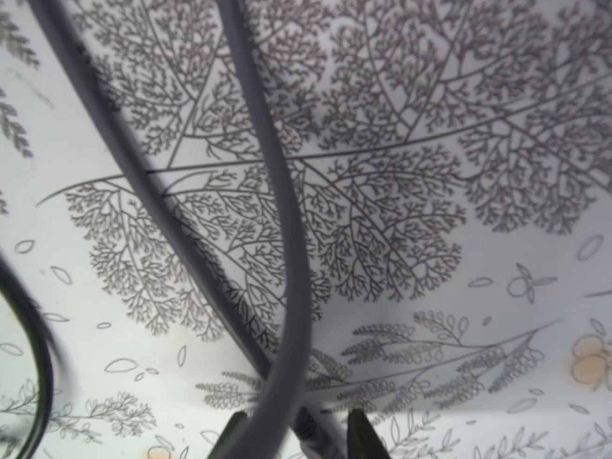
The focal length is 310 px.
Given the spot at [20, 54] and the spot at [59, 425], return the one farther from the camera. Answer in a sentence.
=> The spot at [59, 425] is farther.
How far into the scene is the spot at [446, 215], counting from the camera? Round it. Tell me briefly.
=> 3 inches from the camera.
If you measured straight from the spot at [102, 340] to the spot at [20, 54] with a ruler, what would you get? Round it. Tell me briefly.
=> Around 3 inches.
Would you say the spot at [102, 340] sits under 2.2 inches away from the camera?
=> No
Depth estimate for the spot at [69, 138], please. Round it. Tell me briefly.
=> 3 inches, roughly.
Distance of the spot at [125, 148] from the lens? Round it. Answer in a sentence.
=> It's roughly 3 inches from the lens.
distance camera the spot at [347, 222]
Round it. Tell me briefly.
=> Close to 3 inches.
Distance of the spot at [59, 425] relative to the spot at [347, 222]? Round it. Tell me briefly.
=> Just about 5 inches.
